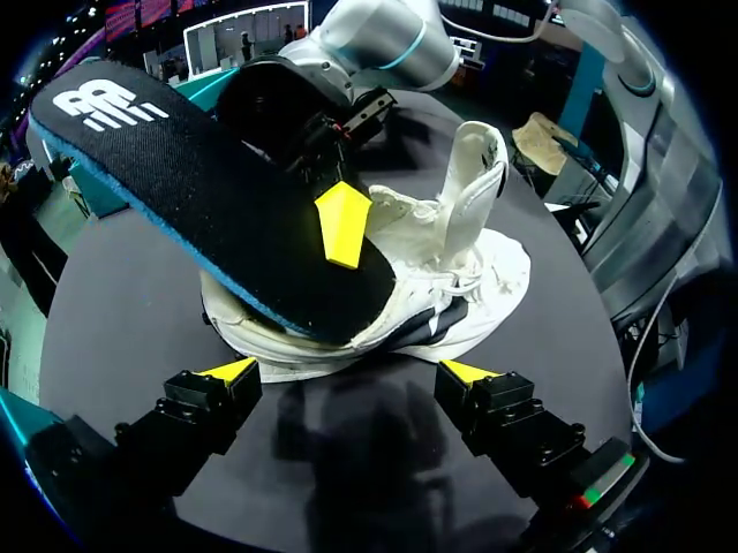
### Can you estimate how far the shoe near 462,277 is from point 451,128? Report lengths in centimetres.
about 51.5 cm

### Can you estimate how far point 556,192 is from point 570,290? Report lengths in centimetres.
about 103.2 cm

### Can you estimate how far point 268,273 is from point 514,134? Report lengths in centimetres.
about 229.9 cm

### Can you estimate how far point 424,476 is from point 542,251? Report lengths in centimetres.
about 32.7 cm

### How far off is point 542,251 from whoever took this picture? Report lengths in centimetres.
about 28.7 cm

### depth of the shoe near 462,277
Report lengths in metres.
about 0.169 m

